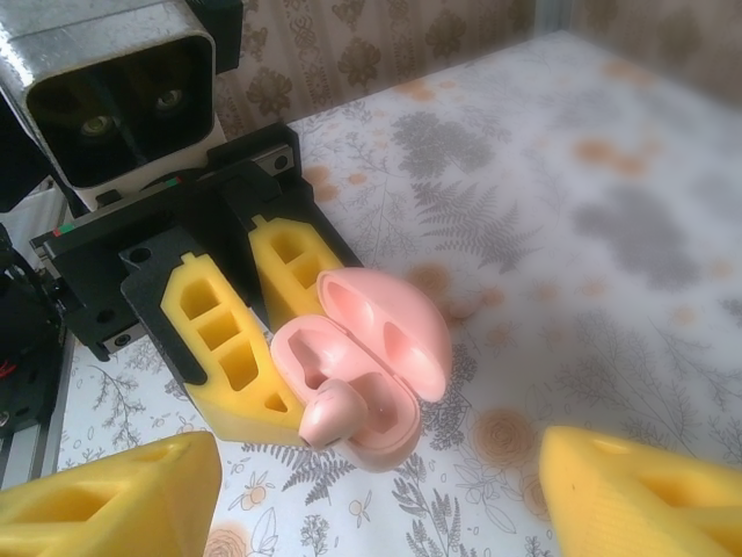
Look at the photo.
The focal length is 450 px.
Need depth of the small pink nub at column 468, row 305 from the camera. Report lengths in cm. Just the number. 36.4
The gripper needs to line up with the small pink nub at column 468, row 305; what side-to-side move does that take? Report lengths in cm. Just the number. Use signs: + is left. -7.6
